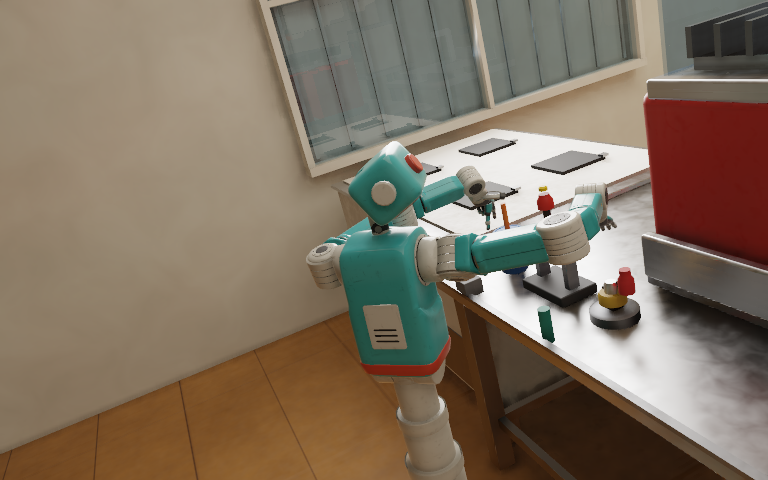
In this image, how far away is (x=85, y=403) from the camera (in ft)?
11.09

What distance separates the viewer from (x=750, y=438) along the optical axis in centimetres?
108.0

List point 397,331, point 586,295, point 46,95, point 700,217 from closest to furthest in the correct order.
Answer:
point 397,331
point 700,217
point 586,295
point 46,95

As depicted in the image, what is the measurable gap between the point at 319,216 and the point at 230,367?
100.9 cm

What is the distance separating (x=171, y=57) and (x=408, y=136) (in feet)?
4.43

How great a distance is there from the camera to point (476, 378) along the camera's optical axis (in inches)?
85.42

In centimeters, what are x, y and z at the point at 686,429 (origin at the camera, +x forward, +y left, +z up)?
(112.0, -54.9, -34.4)

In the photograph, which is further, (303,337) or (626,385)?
(303,337)

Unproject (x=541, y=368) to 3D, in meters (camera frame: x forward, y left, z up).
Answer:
(2.347, -0.599, -0.489)

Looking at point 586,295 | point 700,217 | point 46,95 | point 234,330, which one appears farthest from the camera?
point 234,330

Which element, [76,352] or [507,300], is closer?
[507,300]

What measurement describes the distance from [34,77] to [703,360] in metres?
3.03

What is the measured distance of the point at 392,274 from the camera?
1.22 m

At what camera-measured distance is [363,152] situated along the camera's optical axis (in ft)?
11.58

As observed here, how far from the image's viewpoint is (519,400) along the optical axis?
7.687 ft

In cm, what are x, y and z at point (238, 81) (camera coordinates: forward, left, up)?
(329.0, 77.5, 84.4)

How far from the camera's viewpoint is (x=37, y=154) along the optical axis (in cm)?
301.4

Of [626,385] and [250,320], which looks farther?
[250,320]

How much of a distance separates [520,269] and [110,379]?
2.54 m

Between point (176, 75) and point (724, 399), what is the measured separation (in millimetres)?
2865

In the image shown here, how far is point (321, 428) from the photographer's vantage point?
2.79 metres

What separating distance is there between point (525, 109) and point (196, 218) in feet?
7.11

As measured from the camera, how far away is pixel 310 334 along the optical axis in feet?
12.09
